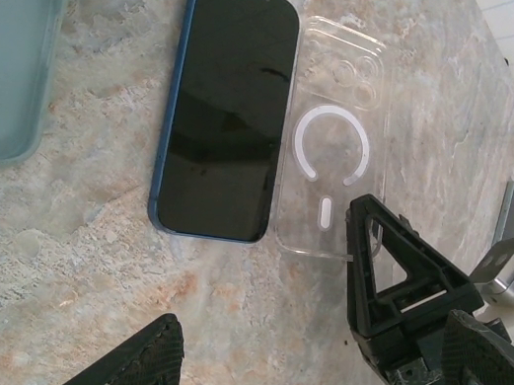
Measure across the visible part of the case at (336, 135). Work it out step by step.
Real span: about 17.3 cm
Endpoints: (325, 256), (346, 27)
Span in pixels = sqrt((346 - 325)^2 + (256 - 27)^2) = 230 px
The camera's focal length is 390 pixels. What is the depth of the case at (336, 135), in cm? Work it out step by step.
Distance = focal length * real span / span in pixels = 390 * 17.3 / 230 = 29.3 cm
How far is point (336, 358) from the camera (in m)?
0.291
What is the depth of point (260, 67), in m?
0.219
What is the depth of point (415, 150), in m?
0.382
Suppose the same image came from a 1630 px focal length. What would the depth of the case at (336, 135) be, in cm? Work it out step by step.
Distance = focal length * real span / span in pixels = 1630 * 17.3 / 230 = 122.6 cm
